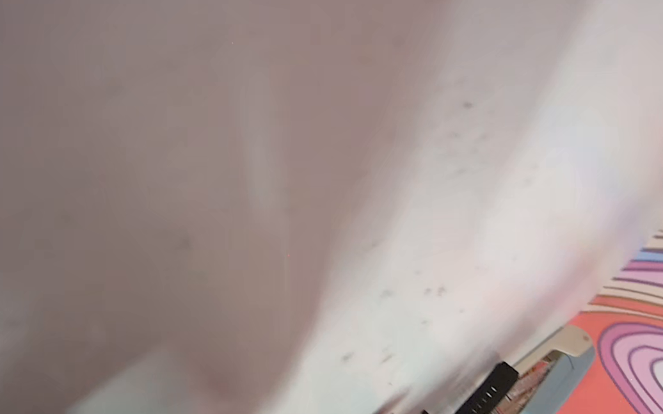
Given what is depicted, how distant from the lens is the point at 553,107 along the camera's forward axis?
0.329ft

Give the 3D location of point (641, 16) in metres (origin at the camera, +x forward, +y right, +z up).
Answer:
(0.099, 0.061, 0.035)

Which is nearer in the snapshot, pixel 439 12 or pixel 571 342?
pixel 439 12

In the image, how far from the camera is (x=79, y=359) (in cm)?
5.6

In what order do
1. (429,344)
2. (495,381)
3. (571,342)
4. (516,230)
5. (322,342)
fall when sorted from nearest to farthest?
(322,342) → (516,230) → (429,344) → (495,381) → (571,342)

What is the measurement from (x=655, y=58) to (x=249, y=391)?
0.418 ft

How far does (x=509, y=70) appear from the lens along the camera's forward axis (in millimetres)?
78

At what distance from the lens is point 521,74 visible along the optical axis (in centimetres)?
8.1

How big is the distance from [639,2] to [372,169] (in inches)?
2.54

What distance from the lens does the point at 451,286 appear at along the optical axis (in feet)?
0.49

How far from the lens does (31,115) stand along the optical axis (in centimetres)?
3.4

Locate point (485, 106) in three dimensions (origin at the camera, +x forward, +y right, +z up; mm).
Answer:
(81, 26, 16)

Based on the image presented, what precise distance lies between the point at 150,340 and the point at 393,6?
5.6 centimetres

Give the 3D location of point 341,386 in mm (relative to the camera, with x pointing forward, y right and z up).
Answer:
(148, 3, -59)

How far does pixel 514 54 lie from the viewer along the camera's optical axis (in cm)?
7.6

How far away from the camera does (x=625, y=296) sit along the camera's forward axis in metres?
0.60

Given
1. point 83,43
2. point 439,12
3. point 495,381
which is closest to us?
point 83,43

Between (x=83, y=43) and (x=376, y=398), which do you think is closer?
(x=83, y=43)

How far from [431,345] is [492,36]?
150mm

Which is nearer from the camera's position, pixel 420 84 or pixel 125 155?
pixel 125 155

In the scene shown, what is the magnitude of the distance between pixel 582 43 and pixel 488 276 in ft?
0.34

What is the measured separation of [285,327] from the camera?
0.09m

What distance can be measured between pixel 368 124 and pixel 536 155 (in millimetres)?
68
